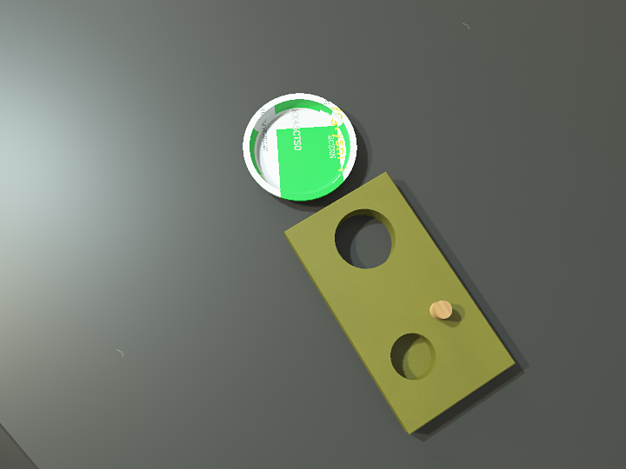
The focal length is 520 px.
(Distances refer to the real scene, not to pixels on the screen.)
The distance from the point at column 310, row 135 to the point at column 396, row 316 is 96 millimeters.
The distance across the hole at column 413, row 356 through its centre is 20 millimeters.
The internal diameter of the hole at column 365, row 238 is 28 millimeters.
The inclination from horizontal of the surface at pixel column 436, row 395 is 0°.
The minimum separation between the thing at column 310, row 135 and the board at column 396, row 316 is 5 millimeters.
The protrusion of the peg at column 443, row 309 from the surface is 8 millimeters.
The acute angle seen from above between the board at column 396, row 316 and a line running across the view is 58°.
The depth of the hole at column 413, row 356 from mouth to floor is 9 millimeters.
